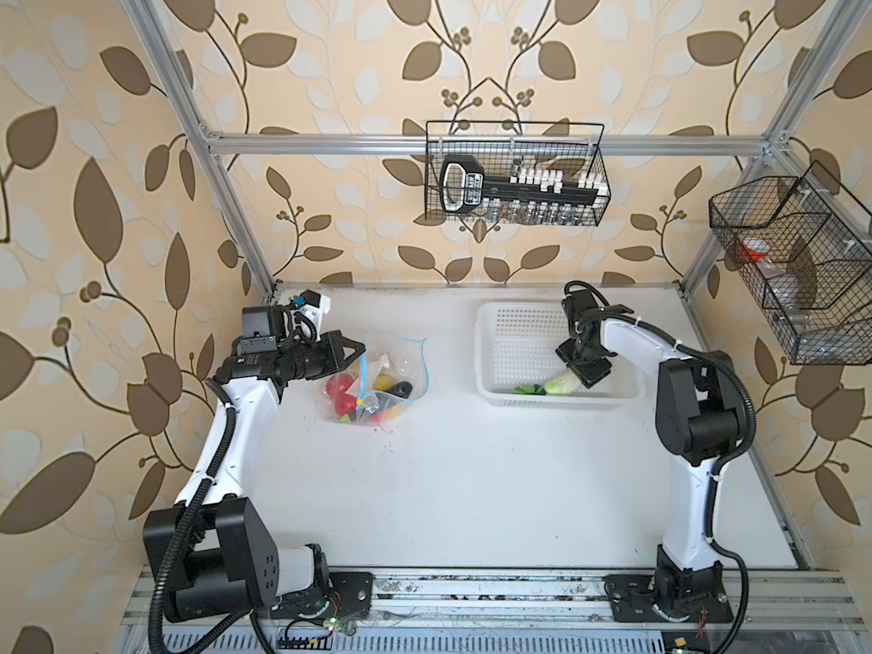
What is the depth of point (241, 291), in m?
1.16
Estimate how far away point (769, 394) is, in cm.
95.9
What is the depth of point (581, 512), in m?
0.85
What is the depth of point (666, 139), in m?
0.93
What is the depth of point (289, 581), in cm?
58.0
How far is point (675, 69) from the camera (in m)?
0.83
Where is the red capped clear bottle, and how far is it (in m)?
(756, 248), 0.818 m
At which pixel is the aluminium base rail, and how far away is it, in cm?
(406, 612), 73.8 cm
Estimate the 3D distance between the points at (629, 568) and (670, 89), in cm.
90.3
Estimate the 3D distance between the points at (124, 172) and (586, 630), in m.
1.08
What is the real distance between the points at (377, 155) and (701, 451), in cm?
83.2
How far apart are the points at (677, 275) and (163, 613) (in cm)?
129.5
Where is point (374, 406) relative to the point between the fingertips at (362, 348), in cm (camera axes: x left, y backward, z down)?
-1.8, -1.9, 11.1
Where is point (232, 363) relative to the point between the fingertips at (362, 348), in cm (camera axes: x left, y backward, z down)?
12.8, 22.7, 1.2
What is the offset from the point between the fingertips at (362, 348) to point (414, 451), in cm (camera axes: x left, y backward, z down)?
-8.5, -12.1, 22.3
